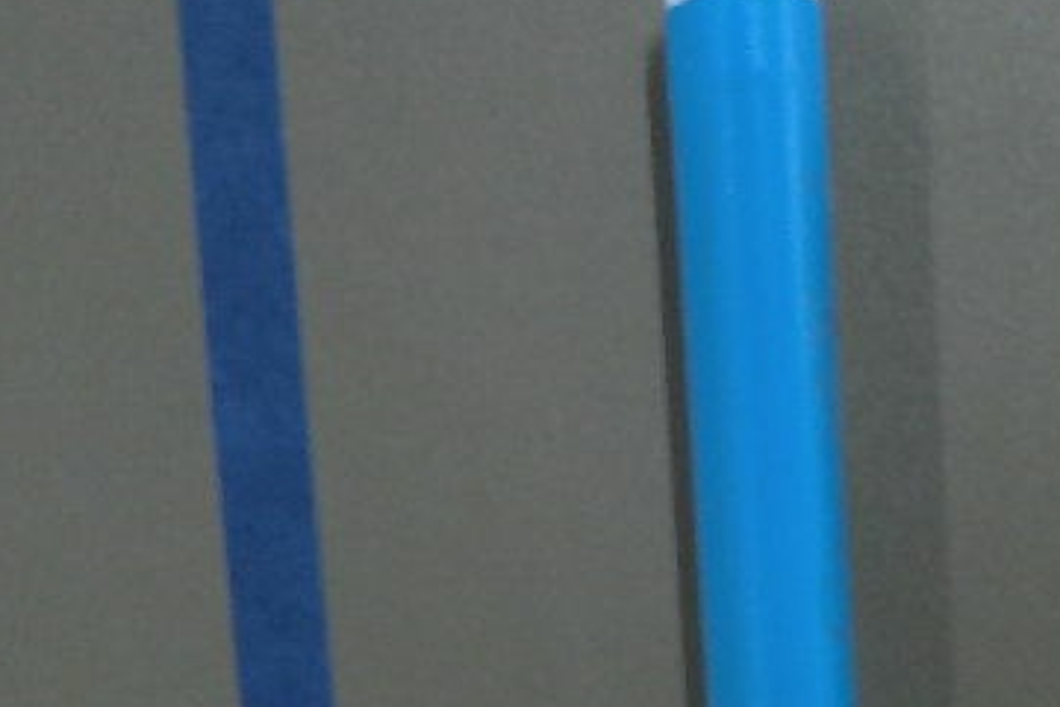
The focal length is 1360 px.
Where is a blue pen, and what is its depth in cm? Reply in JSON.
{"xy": [743, 10], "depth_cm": 12.9}
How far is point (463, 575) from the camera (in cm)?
14.5
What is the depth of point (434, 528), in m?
0.145
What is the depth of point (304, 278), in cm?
14.3
